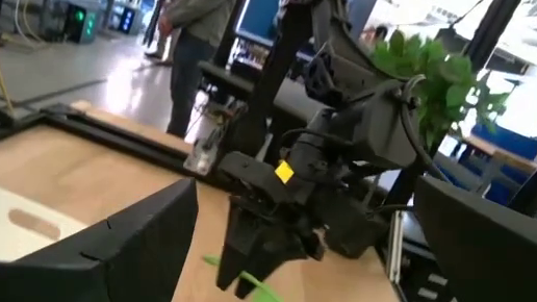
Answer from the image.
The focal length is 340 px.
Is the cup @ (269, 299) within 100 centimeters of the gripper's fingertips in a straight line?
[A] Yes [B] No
[A]
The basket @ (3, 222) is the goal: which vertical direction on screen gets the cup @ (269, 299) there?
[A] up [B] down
[A]
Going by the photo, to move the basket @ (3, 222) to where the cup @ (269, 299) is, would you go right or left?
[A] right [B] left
[A]
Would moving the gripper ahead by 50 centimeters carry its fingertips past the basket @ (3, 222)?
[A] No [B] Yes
[B]
